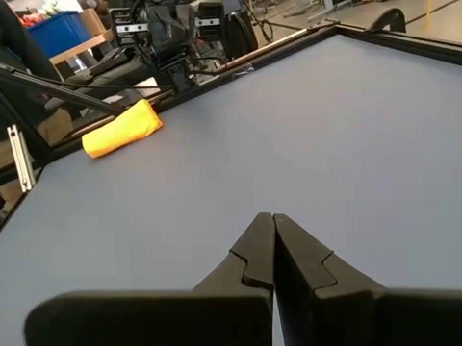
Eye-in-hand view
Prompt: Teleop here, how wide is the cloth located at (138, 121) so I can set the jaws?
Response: Roughly 6 cm.

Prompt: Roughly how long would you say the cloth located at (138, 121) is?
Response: Roughly 16 cm.

